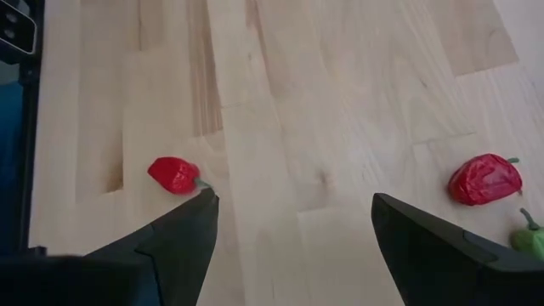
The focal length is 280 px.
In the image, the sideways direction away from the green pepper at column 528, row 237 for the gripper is left.
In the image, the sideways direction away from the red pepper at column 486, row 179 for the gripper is left.
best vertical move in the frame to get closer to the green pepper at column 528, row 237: down
